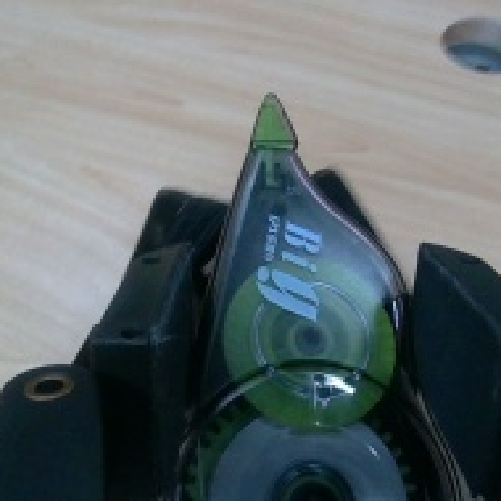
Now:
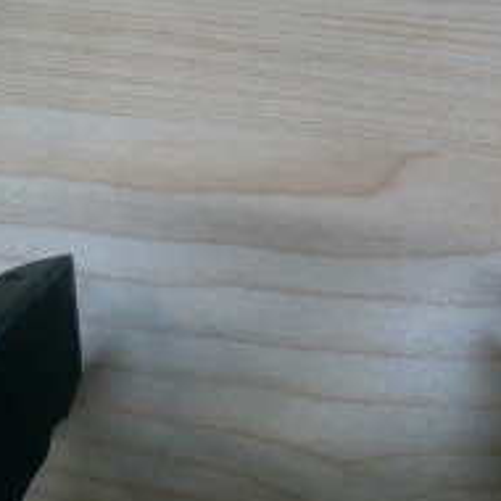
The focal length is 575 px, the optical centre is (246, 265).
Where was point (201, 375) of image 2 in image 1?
out of view
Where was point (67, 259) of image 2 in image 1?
on the gripper
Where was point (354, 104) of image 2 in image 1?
out of view
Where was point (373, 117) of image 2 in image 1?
out of view
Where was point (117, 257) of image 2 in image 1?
out of view
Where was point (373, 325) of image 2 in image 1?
out of view
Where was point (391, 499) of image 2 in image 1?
out of view
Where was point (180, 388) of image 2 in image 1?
out of view
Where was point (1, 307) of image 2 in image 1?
on the gripper
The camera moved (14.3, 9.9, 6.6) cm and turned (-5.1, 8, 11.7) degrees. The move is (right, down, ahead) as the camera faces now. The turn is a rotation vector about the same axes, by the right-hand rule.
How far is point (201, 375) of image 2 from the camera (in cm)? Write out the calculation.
Match in image 1: out of view, so can't triangulate
Estimated depth ≈ 10.2 cm
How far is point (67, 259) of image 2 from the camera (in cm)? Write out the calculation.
Match in image 1: it moves with the camera, so can't triangulate
Estimated depth ≈ 8.8 cm
